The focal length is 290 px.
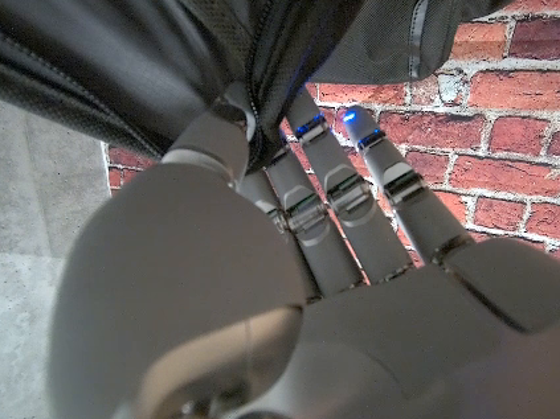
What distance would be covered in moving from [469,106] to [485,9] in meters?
0.336

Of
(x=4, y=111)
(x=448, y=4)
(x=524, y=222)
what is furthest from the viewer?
(x=4, y=111)

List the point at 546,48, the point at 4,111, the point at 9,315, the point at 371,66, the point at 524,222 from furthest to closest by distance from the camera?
the point at 9,315 > the point at 4,111 > the point at 524,222 > the point at 546,48 > the point at 371,66

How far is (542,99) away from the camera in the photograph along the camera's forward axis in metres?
0.453

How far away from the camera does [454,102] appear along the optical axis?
20.25 inches

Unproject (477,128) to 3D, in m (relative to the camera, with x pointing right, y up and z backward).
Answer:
(0.364, 0.137, -0.510)

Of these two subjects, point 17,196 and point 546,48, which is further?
point 17,196

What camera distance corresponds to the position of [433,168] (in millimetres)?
562

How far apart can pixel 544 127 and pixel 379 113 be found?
0.282 meters

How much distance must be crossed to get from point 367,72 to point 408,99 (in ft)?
1.071

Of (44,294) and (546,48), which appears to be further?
(44,294)

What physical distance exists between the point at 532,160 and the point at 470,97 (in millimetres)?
153

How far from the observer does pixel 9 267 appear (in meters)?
0.849

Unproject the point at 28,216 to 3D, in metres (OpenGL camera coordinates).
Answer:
(-0.660, -0.017, -0.856)

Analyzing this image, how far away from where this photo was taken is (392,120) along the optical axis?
571 millimetres

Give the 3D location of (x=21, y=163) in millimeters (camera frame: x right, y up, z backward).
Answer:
(-641, 106, -815)

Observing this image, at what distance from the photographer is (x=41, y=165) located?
85.4 centimetres

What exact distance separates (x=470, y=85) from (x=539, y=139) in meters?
0.147

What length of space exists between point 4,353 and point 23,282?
0.190 m

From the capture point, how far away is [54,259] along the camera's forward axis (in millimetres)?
943

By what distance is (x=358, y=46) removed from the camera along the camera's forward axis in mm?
253

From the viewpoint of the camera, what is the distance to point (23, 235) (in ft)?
2.814

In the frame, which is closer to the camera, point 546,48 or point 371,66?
point 371,66
